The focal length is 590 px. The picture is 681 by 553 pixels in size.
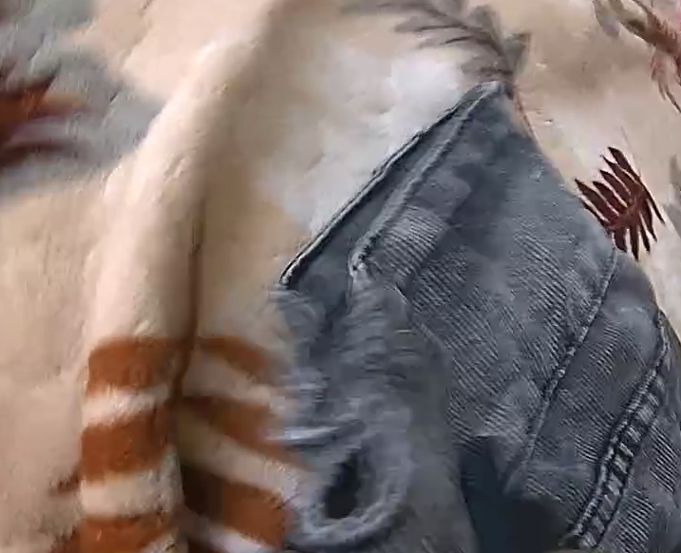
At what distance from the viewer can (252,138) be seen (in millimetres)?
158

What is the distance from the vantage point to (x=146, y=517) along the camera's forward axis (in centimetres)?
10.3

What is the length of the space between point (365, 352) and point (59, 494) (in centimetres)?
7.5

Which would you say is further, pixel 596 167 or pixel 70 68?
pixel 596 167

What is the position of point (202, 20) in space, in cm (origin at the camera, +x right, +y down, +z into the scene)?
(-4.3, -7.7, 16.1)

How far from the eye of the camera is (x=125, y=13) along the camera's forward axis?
14.7 centimetres

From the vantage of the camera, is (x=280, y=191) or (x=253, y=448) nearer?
(x=253, y=448)

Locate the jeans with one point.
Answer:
[517,372]

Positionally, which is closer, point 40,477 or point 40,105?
point 40,477

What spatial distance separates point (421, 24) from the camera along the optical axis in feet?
0.741

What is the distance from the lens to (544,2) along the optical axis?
0.264 m

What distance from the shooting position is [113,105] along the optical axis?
5.43 inches

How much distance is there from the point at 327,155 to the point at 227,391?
7.8 cm

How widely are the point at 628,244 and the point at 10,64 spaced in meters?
0.294

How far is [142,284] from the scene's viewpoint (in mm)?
113

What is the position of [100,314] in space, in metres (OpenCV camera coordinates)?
(-0.048, 0.007, 0.109)

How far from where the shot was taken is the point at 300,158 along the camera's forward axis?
0.549 feet
